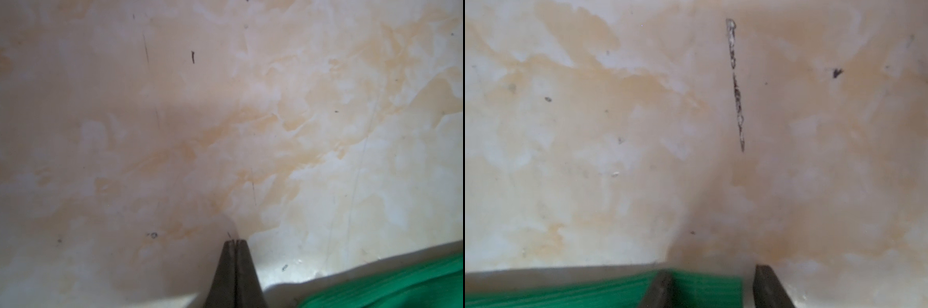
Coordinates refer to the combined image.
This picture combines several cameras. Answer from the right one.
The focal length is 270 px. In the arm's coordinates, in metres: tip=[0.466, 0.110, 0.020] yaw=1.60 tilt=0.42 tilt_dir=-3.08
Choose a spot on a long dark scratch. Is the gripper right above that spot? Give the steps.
Long dark scratch: at (735, 84)
Where the gripper would land: (710, 286)
Offset right in the picture ≈ 0.009 m
Offset up in the picture ≈ 0.069 m
Picture right, in the arm's axes = (cos(yaw), sin(yaw)) = (cos(1.60), sin(1.60)) = (-0.029, 1.000)
Picture up, in the arm's axes = (-sin(yaw), cos(yaw)) = (-1.000, -0.029)
Move = offset right · picture right + offset up · picture up = 0.009 · (-0.029, 1.000) + 0.069 · (-1.000, -0.029) = (-0.069, 0.007) m
Target = tip + move = (0.466, 0.110) + (-0.069, 0.007) = (0.397, 0.117) m
Length of the move = √((-0.069)² + 0.007²) = 0.069 m
Lined up (within 0.02 m)? 0.069 ≥ 0.02, so no
